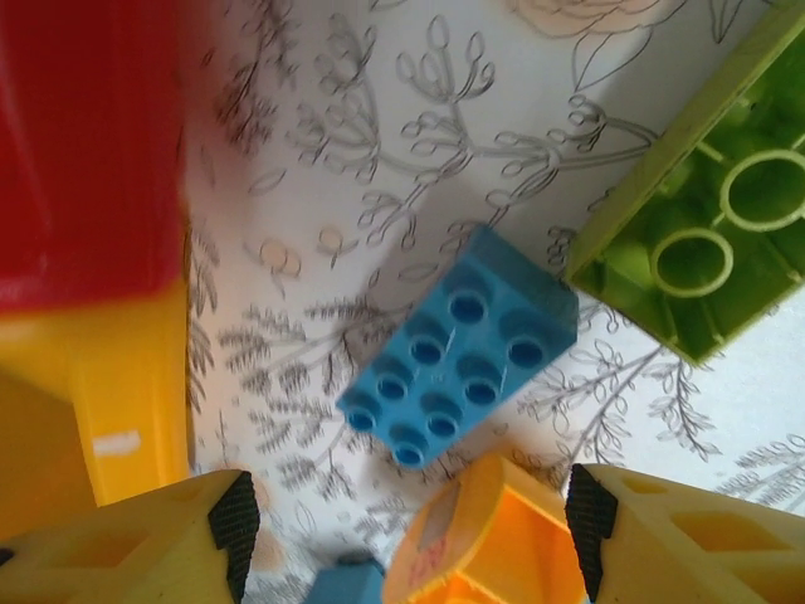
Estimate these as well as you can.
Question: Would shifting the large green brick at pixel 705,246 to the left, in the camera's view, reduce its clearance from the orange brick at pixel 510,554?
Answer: Yes.

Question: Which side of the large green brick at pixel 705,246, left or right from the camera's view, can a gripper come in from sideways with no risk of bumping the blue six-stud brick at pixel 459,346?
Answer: Right.

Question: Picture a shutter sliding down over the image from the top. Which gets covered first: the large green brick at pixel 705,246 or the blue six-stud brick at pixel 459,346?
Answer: The large green brick.

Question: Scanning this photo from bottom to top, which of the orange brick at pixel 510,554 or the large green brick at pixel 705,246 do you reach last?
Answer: The large green brick.

